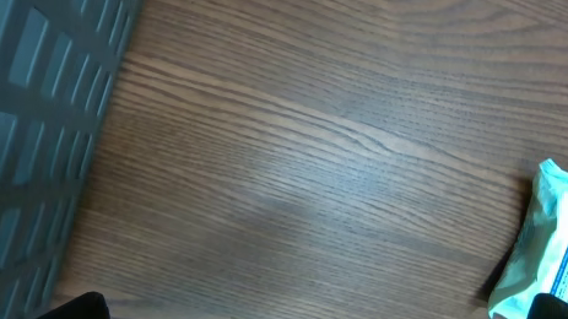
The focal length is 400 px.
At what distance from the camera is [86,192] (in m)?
0.28

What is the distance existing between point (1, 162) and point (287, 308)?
202 millimetres

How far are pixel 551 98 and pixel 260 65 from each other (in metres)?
0.23

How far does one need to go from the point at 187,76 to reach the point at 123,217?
0.11 meters

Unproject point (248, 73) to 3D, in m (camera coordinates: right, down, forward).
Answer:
(-0.025, -0.062, 0.292)

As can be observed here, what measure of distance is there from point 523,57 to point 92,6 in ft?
0.98

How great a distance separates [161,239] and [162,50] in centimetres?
13.3

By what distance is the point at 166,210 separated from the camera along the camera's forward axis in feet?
0.93

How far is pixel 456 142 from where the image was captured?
29.7 cm

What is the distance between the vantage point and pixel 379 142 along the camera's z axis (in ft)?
0.96

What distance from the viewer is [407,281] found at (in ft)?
0.95

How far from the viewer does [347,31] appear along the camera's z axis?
297 mm

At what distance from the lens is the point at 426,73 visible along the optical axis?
0.30 metres

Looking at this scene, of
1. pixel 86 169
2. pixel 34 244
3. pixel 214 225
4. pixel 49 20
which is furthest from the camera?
pixel 214 225

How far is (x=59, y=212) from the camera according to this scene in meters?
0.22

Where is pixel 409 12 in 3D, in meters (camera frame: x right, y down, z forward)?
(0.095, -0.111, 0.300)

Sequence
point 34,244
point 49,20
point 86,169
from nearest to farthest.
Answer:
point 49,20
point 34,244
point 86,169

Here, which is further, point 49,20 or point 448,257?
point 448,257

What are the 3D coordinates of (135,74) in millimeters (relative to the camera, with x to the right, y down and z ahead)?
(-103, -59, 288)

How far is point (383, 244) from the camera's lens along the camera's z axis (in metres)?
0.29

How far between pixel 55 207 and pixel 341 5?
22.9cm

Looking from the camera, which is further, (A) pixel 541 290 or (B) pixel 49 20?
(A) pixel 541 290
